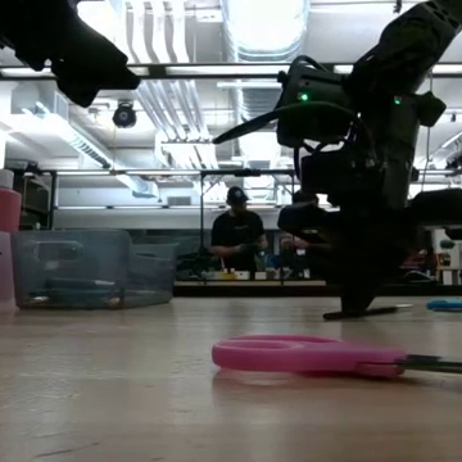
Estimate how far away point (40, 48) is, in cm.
33.0
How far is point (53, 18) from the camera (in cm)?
33.6
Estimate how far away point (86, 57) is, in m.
0.33
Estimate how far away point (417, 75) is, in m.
0.38
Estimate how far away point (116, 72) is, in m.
0.38
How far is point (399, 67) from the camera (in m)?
0.39
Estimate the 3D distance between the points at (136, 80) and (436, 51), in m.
0.27
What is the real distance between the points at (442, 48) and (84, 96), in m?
0.36
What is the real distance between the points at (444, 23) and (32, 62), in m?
0.38
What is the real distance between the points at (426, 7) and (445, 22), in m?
0.02
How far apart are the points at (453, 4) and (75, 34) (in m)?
0.34
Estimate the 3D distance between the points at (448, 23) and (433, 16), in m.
0.02
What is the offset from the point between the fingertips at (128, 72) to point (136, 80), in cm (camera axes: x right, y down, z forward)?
0.2, 0.1, 1.7
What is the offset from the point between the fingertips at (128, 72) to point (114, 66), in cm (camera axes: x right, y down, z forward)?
-0.6, 0.2, -1.9
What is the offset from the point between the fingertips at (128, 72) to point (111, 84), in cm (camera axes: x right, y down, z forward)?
-2.2, 0.3, 1.8
